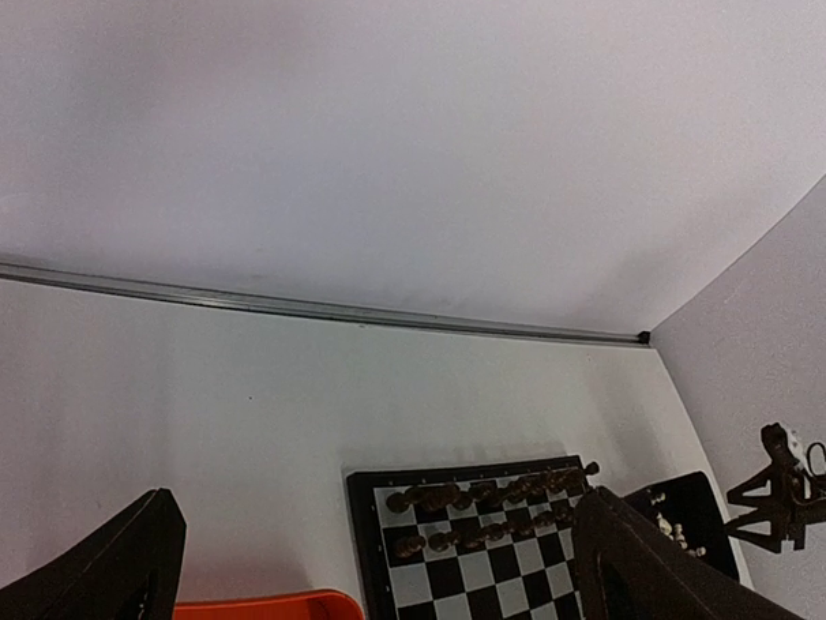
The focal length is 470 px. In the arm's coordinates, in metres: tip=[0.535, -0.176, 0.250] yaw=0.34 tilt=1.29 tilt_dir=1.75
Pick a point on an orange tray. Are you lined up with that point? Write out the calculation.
Orange tray: pixel (333, 600)
Where the gripper would land if it went straight down: (200, 601)
Gap right in the image ≈ 0.075 m
Gap up in the image ≈ 0.009 m
Image right, in the arm's axes = (cos(yaw), sin(yaw)) = (cos(0.34), sin(0.34)) = (0.943, 0.333)
Image up, in the arm's axes = (-sin(yaw), cos(yaw)) = (-0.333, 0.943)
Move = gap right · image right + gap up · image up = 0.075 · (0.943, 0.333) + 0.009 · (-0.333, 0.943) = (0.068, 0.033) m
Goal = tip + move = (0.535, -0.176) + (0.068, 0.033) = (0.603, -0.143) m
Length of the move = √(0.068² + 0.033²) = 0.076 m
Lined up (within 0.02 m)? 0.076 ≥ 0.02, so no
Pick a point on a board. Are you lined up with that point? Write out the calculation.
Board: pixel (515, 578)
Where the gripper would land if it went straight down: (200, 601)
Gap right in the image ≈ 0.252 m
Gap up in the image ≈ 0.036 m
Image right, in the arm's axes = (cos(yaw), sin(yaw)) = (cos(0.34), sin(0.34)) = (0.943, 0.333)
Image up, in the arm's axes = (-sin(yaw), cos(yaw)) = (-0.333, 0.943)
Move = gap right · image right + gap up · image up = 0.252 · (0.943, 0.333) + 0.036 · (-0.333, 0.943) = (0.226, 0.118) m
Goal = tip + move = (0.535, -0.176) + (0.226, 0.118) = (0.761, -0.058) m
Length of the move = √(0.226² + 0.118²) = 0.255 m
Lined up (within 0.02 m)? 0.255 ≥ 0.02, so no
